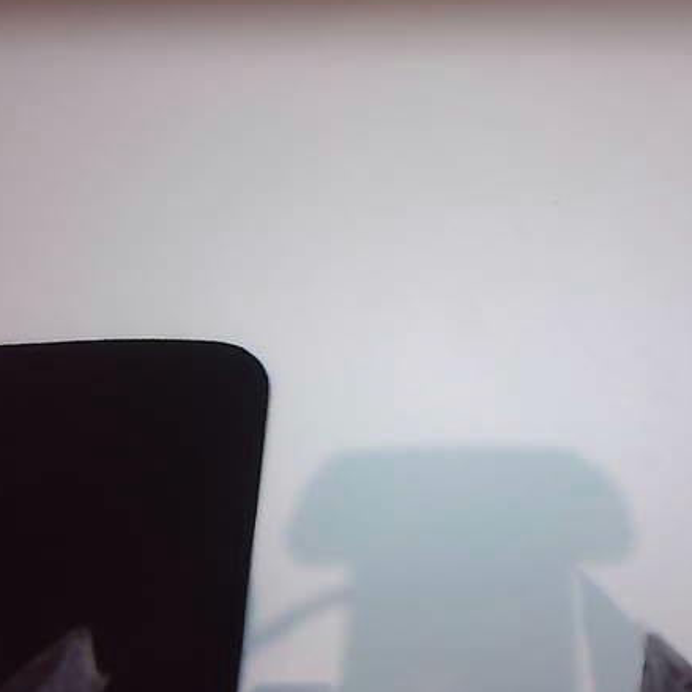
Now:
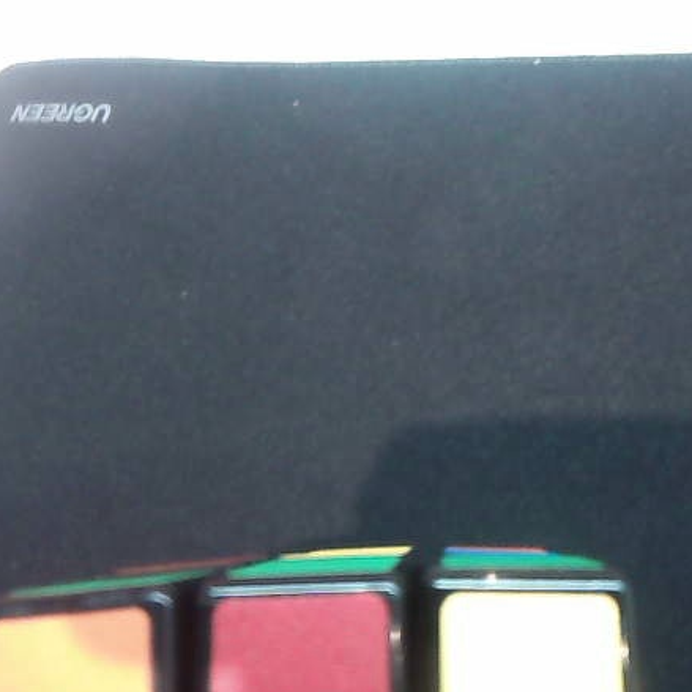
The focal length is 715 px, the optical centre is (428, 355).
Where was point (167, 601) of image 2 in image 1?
moved
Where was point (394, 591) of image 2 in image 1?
out of view
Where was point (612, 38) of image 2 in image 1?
out of view
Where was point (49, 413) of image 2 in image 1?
out of view
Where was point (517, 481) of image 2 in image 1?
out of view
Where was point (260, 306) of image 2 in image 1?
out of view
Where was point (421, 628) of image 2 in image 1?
out of view
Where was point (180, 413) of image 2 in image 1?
out of view
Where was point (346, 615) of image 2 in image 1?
out of view
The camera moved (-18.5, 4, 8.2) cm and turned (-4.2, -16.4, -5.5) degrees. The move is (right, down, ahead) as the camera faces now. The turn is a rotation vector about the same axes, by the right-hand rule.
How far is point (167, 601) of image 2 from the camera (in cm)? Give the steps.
In image 1: it moved, so can't triangulate
Estimated depth ≈ 6.7 cm
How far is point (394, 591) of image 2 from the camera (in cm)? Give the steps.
In image 1: out of view, so can't triangulate
Estimated depth ≈ 6.6 cm
